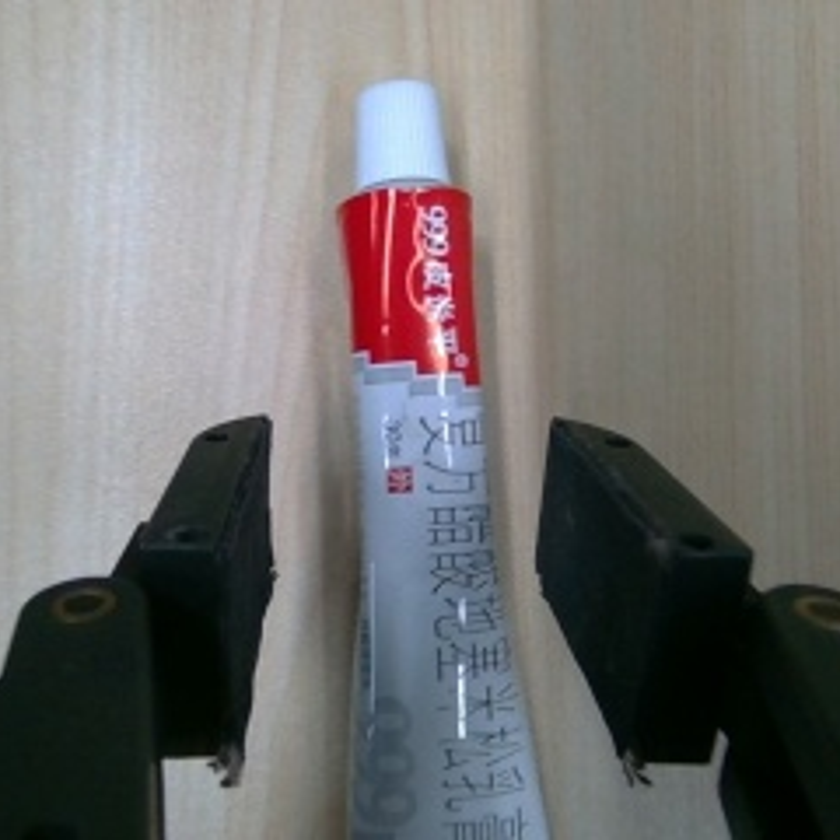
**Question:** Width of the white cap please. I need it in cm. Leave out the unit.
**Answer:** 1.2

